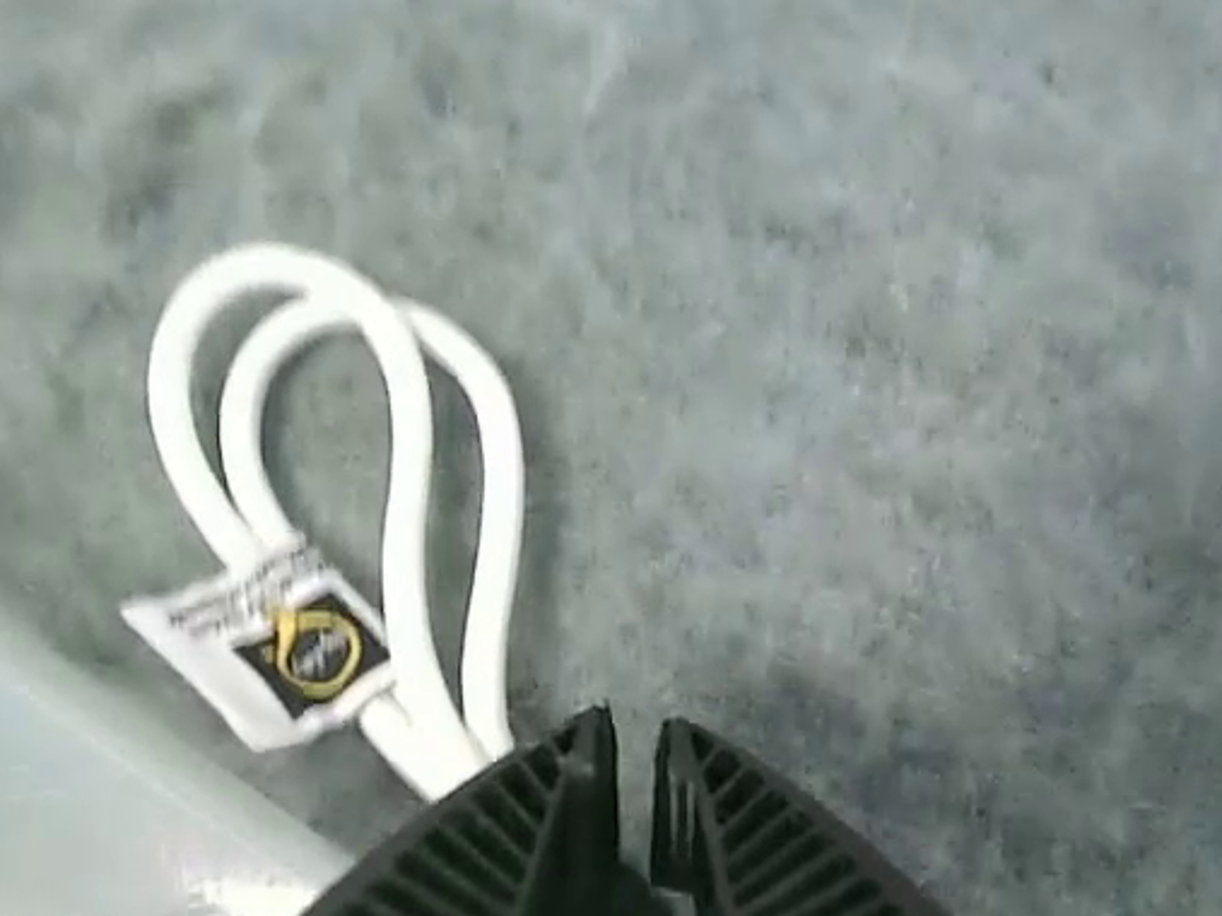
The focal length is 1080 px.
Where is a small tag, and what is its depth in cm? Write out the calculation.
Position in the image: (280, 642)
Endpoints: (214, 578), (351, 717)
Size in the image = sqrt((351 - 214)^2 + (717 - 578)^2) = 195 px
True size: about 2.8 cm
Depth = focal length * true size / size in the image = 1080 * 2.8 / 195 = 15.5 cm
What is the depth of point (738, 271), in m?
0.175
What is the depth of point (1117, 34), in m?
0.193
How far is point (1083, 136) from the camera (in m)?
0.186
